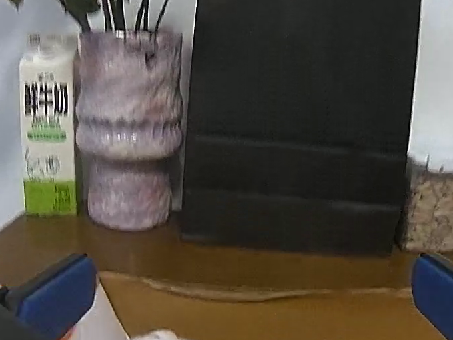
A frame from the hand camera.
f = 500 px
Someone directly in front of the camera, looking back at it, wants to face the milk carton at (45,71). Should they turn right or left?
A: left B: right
B: right
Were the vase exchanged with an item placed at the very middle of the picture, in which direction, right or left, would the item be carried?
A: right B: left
B: left
